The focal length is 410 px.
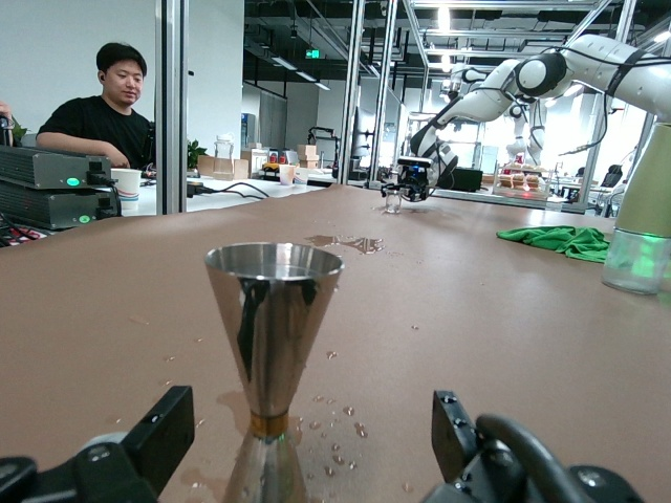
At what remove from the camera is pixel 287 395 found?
14.5 centimetres

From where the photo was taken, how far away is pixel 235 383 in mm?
269

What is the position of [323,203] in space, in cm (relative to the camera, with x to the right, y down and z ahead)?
(-4.5, -15.5, 120.9)

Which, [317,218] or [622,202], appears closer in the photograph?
[622,202]

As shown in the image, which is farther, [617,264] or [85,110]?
[85,110]

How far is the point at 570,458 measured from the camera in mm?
227

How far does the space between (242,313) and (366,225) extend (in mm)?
793

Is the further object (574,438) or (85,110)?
(85,110)

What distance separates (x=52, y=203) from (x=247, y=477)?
0.670 meters

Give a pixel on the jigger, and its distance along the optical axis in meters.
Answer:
[273,335], 0.127 meters

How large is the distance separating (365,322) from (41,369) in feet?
0.827

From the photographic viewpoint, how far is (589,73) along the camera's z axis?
980 millimetres

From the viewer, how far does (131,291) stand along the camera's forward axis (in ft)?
1.328

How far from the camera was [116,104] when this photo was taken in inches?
63.40

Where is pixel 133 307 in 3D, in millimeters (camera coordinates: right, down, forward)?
(-187, 47, 370)

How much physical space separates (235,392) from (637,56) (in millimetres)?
1121

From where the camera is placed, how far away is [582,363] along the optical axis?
34.4cm

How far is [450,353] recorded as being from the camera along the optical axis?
33.9 centimetres
